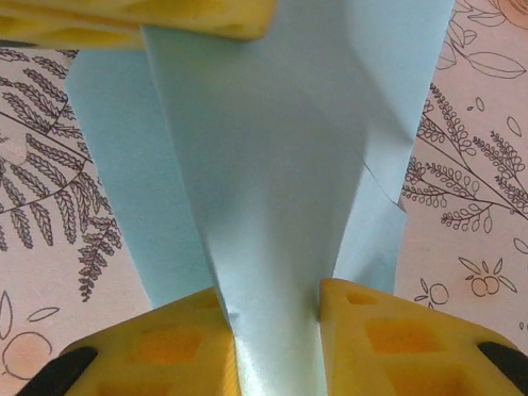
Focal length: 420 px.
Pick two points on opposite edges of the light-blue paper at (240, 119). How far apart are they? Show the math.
Physical size ≈ 9.7 cm
Opposite edges: (67, 80), (408, 158)
Apparent size = √((408 − 67)² + (158 − 80)²) = 350 px
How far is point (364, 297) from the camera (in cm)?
8.1
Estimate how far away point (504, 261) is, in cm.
12.1
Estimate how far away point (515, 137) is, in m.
0.130
